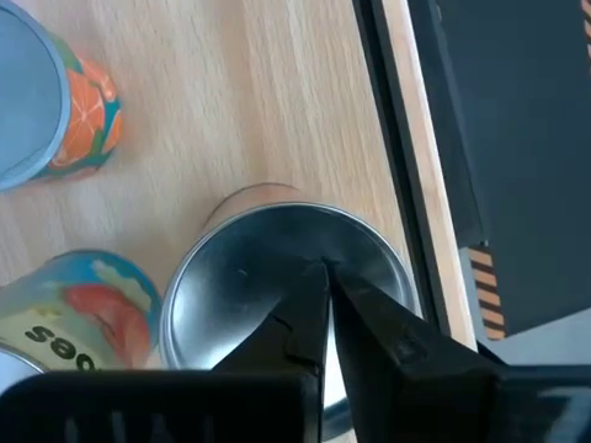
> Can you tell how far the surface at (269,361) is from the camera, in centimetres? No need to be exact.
Approx. 6 centimetres
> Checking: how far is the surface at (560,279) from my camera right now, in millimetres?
Approx. 1205 millimetres
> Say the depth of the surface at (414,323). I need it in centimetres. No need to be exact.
Approx. 7 centimetres
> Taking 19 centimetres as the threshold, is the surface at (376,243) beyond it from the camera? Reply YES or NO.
NO
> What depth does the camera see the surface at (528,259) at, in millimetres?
Approx. 1177 millimetres
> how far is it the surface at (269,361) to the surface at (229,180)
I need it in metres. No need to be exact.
Approx. 0.14 metres
